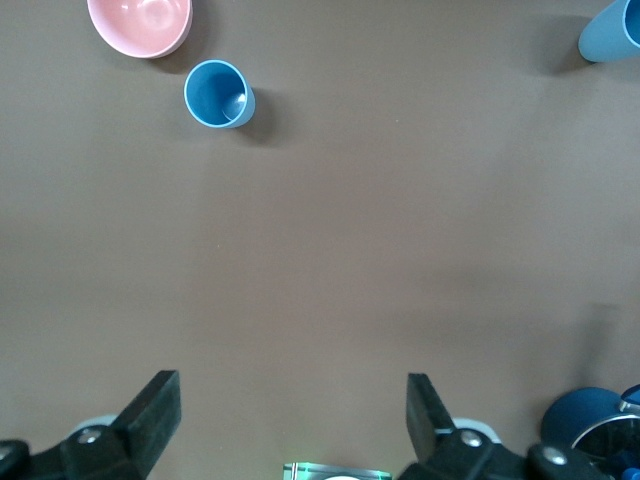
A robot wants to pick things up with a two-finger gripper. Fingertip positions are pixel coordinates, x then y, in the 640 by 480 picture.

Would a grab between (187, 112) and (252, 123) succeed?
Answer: Yes

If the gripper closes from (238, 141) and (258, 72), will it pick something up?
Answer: No

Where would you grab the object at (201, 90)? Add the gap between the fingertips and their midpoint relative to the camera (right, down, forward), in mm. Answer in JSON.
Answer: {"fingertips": [[206, 128], [235, 63]], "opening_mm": 90, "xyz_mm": [-131, -186, 495]}

